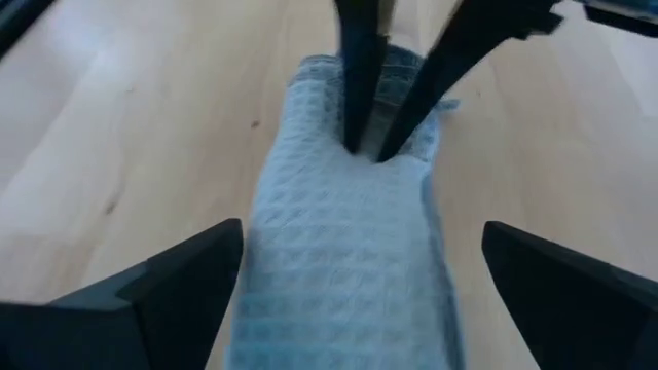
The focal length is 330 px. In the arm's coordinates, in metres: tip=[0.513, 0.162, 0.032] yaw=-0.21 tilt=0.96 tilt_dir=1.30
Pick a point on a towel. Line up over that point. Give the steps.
Towel: at (339, 257)
Spot straight below the gripper: (358, 251)
Offset right in the image ≈ -0.007 m
Offset up in the image ≈ -0.002 m
Image right, in the arm's axes = (cos(yaw), sin(yaw)) = (cos(-0.21), sin(-0.21)) = (0.978, -0.208)
Image up, in the arm's axes = (-sin(yaw), cos(yaw)) = (0.208, 0.978)
Move = offset right × image right + offset up × image up = -0.007 × (0.978, -0.208) + (-0.002) × (0.208, 0.978) = (-0.007, 0.000) m
New position = tip + move = (0.513, 0.162) + (-0.007, 0.000) = (0.506, 0.162) m
Distance to move = √((-0.007)² + 0.000²) = 0.007 m
Lined up before the move (within 0.02 m)? 0.007 < 0.02, so yes
